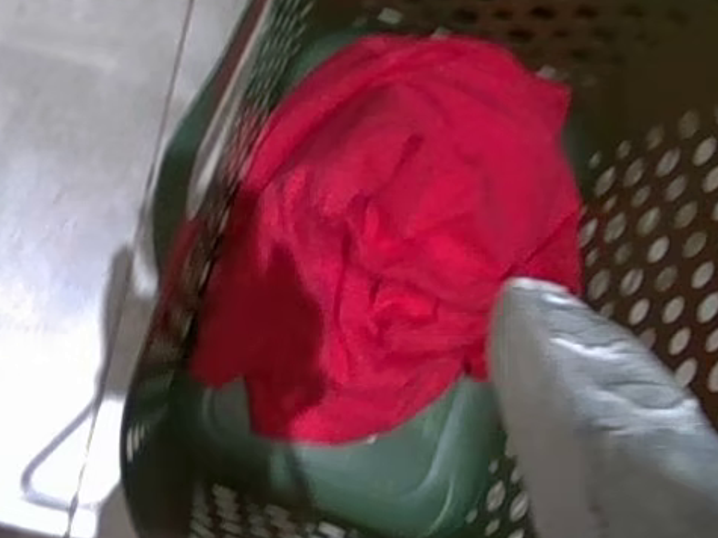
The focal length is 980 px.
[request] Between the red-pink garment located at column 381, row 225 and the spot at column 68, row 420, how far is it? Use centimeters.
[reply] 25.3 centimeters
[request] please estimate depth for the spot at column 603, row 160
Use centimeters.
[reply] 72.9 centimeters
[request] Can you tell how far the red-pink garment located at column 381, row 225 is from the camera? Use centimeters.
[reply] 64.2 centimeters
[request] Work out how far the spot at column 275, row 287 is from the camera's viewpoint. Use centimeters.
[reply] 64.4 centimeters
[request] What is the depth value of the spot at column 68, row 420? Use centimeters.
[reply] 65.7 centimeters
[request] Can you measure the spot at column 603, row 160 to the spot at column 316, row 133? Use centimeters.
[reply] 20.9 centimeters
